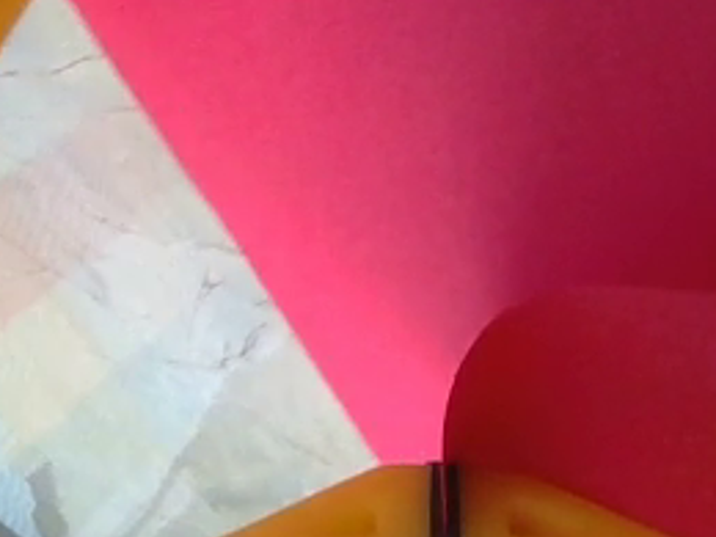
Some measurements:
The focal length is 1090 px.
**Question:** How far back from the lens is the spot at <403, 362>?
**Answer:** 11.2 cm

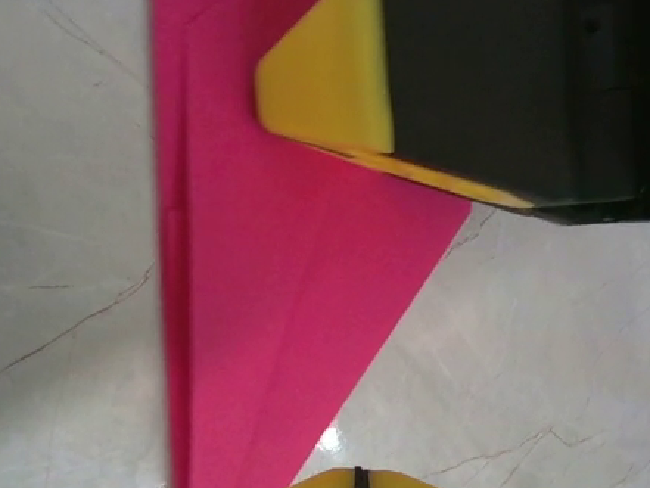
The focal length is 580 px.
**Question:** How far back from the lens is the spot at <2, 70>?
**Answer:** 11.3 cm

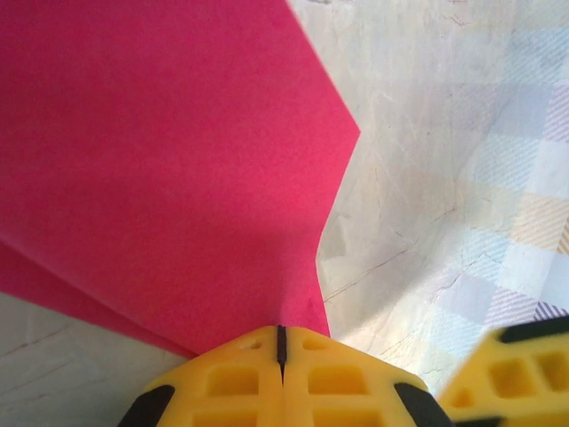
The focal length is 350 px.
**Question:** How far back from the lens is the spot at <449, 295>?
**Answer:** 19.9 cm

